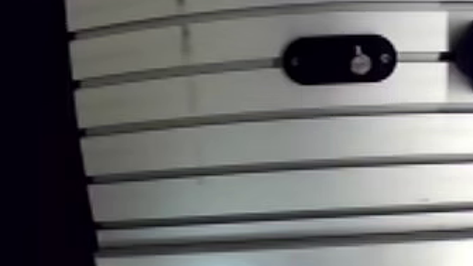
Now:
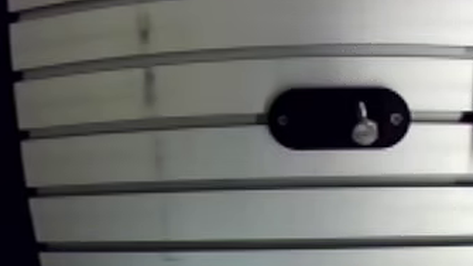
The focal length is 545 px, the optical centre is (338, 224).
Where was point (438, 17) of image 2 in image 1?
out of view
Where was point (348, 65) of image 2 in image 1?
[345, 18]
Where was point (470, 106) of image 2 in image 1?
[446, 48]
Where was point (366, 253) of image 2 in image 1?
[365, 171]
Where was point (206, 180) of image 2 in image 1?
[232, 115]
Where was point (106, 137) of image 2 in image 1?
[148, 83]
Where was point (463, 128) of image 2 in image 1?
[441, 65]
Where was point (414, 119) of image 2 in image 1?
[400, 59]
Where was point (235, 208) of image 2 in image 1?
[256, 136]
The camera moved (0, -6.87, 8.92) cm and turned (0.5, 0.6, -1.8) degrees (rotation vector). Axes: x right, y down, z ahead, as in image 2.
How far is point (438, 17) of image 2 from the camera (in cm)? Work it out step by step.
Same point in image 1: out of view, so can't triangulate
Estimated depth: about 37.8 cm
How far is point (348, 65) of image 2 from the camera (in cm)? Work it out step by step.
Same point in image 1: (345, 18)
Lens distortion: too large to triangulate
Estimated depth: about 38.9 cm
